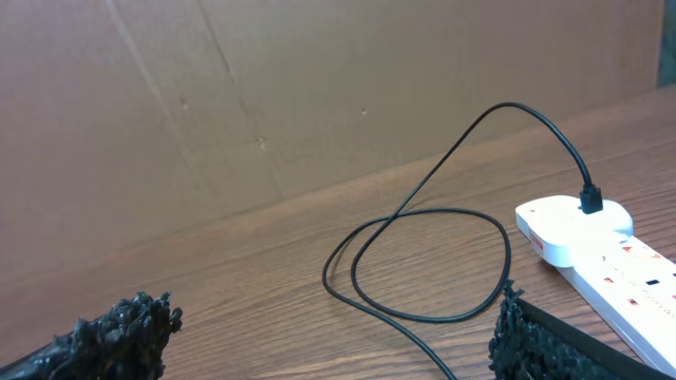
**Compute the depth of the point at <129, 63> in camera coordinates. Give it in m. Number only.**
0.568

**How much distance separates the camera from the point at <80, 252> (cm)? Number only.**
73.2

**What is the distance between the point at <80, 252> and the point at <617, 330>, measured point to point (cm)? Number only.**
89.7

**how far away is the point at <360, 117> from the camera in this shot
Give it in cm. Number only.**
60.1

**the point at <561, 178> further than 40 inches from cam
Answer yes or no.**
No.

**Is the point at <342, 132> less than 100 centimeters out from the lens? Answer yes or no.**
Yes.

